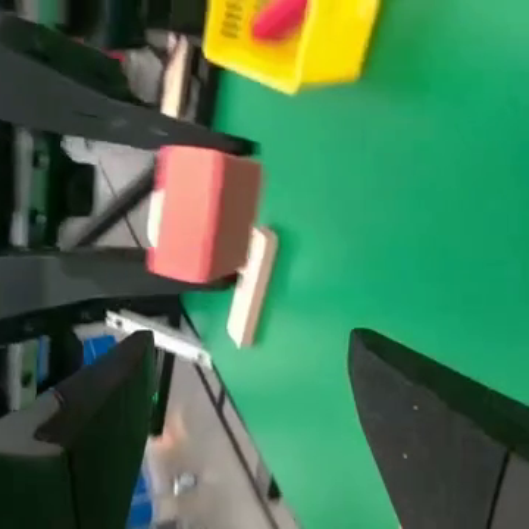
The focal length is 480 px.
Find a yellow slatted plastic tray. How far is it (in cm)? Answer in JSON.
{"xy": [316, 58], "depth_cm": 28.8}
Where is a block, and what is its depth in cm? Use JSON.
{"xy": [209, 178], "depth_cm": 10.4}
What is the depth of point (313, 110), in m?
0.369
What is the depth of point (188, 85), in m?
0.540
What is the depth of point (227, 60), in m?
0.371
